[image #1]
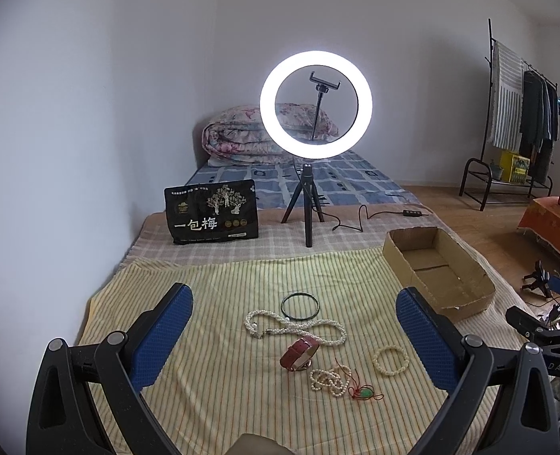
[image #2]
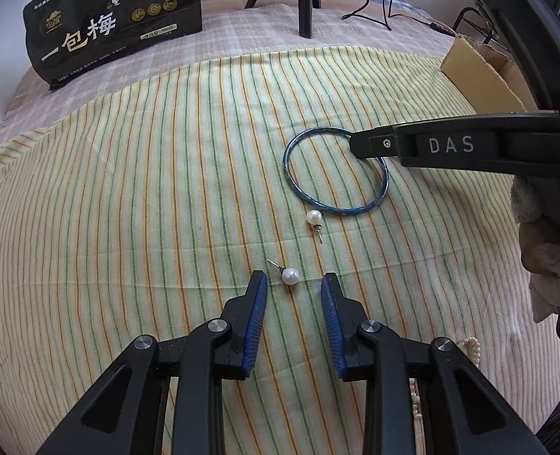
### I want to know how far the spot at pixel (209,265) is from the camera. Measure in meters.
Around 0.123 metres

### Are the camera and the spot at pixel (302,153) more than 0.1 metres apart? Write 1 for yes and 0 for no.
1

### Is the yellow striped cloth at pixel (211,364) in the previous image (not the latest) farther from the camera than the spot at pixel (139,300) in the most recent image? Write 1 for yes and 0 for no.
1

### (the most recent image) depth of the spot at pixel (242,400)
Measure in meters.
Around 0.100 metres

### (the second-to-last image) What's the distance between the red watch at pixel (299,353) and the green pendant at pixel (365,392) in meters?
Around 0.118 metres

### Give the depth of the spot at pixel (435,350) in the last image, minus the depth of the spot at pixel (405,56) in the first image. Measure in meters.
-1.320 metres

